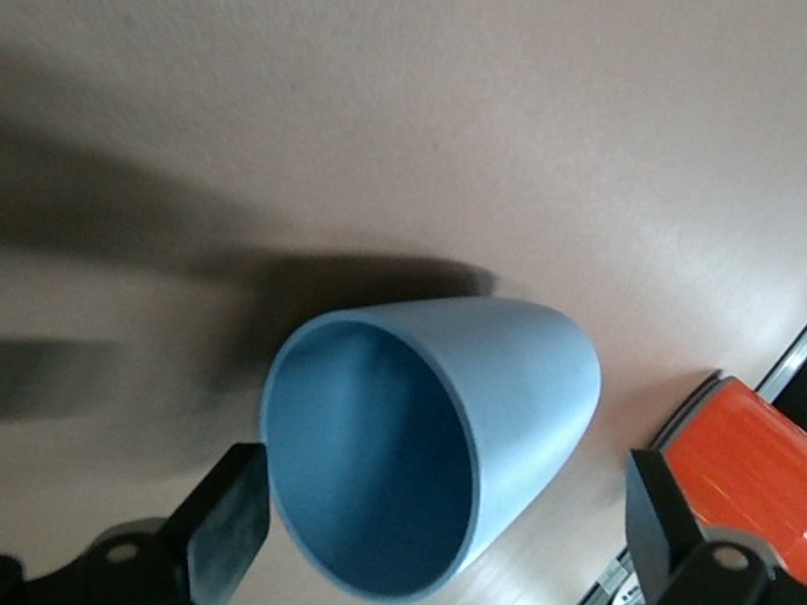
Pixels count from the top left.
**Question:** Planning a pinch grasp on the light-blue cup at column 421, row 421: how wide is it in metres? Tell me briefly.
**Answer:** I'd estimate 0.100m.

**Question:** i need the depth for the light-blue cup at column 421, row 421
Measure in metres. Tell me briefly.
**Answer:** It's 0.236m away.

